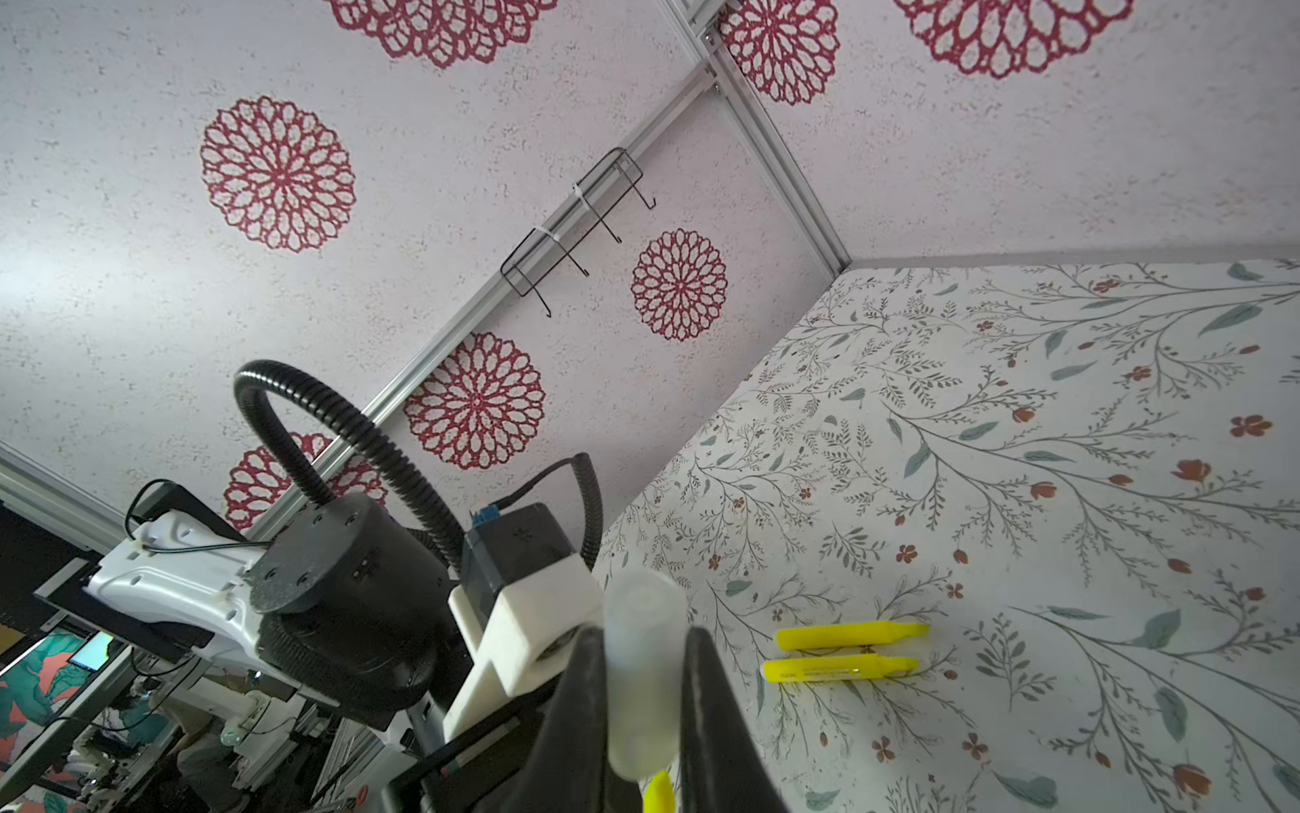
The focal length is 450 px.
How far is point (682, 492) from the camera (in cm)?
66.5
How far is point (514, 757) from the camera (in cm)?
16.4
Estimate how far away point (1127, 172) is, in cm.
40.7
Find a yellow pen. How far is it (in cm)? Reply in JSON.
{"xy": [837, 667], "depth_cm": 34.7}
